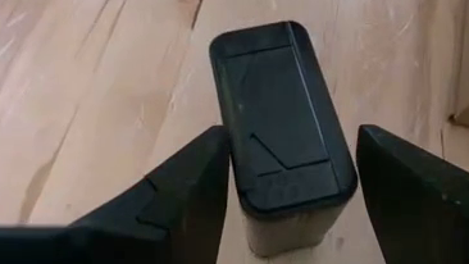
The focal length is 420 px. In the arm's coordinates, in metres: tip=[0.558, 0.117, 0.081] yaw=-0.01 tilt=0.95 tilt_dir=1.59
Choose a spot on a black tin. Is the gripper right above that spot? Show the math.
Black tin: at (277, 131)
Going straight down, the gripper lands at: (295, 150)
Gap right in the image ≈ -0.005 m
Gap up in the image ≈ 0.004 m
Image right, in the arm's axes = (cos(yaw), sin(yaw)) = (cos(-0.01), sin(-0.01)) = (1.000, -0.010)
Image up, in the arm's axes = (-sin(yaw), cos(yaw)) = (0.010, 1.000)
Move = gap right × image right + gap up × image up = -0.005 × (1.000, -0.010) + 0.004 × (0.010, 1.000) = (-0.005, 0.004) m
Target = tip + move = (0.558, 0.117) + (-0.005, 0.004) = (0.553, 0.121) m
Length of the move = √((-0.005)² + 0.004²) = 0.006 m
Lined up (within 0.02 m)? 0.006 < 0.02, so yes
